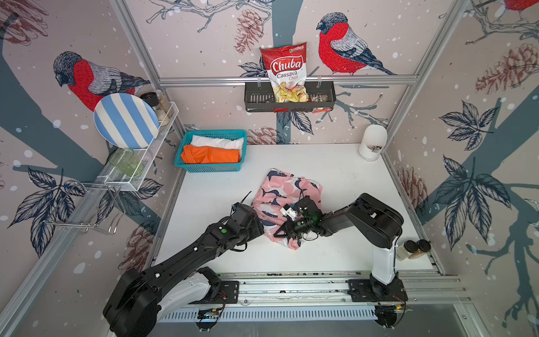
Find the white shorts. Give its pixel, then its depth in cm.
(237, 144), 113.9 cm
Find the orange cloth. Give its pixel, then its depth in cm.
(190, 154), 108.1 cm
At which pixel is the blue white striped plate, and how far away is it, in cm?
(127, 121), 74.3 cm
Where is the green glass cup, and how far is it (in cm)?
(125, 159), 72.0 cm
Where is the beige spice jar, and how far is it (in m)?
(164, 102), 0.865 m
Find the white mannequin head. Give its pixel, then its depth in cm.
(375, 135), 112.1 cm
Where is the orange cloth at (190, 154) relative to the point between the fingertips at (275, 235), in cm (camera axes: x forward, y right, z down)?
20.5, -45.0, -35.7
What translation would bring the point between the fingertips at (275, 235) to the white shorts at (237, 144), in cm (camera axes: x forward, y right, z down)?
26.3, -21.1, -41.1
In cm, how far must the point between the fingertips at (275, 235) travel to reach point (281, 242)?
5.0
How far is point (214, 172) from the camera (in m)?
1.096
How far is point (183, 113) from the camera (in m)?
1.109
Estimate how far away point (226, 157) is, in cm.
108.8
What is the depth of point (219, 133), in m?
1.188
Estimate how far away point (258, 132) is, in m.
1.222
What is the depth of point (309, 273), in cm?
81.3
